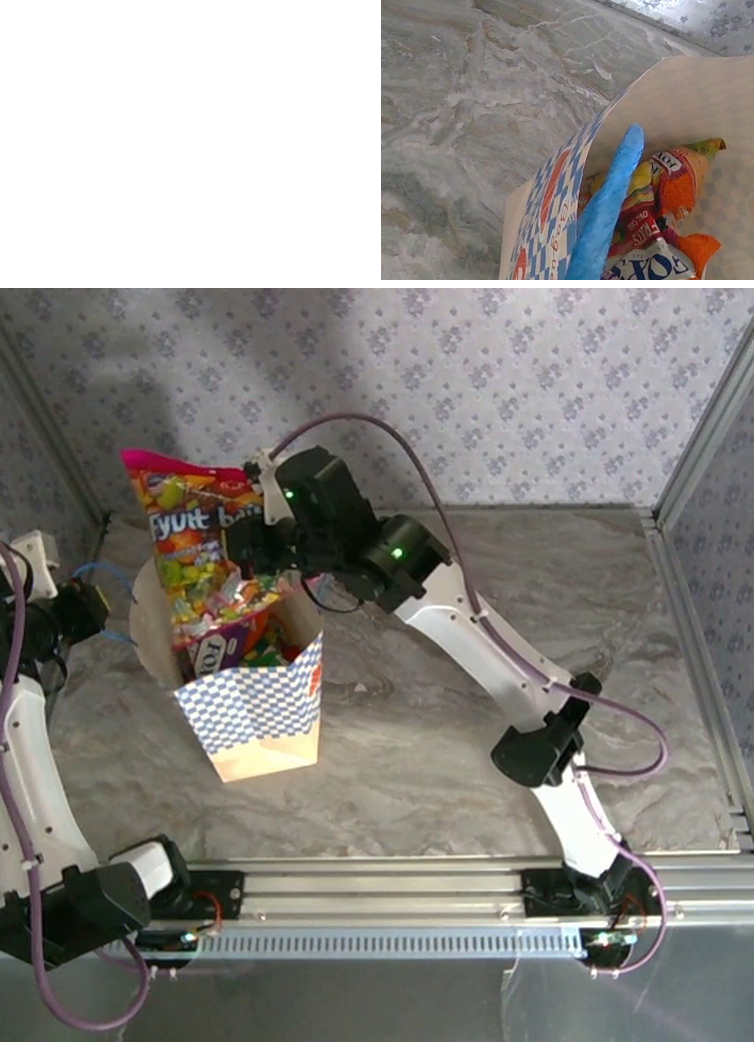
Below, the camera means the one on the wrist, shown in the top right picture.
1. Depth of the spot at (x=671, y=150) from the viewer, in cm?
Approximately 33cm
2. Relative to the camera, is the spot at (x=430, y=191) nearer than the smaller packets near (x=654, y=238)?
No
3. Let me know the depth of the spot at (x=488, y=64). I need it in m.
Approximately 0.49m
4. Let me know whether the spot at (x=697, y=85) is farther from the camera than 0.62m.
No
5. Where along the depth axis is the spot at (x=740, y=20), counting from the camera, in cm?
Approximately 63cm
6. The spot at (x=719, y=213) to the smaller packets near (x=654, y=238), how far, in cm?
Approximately 10cm
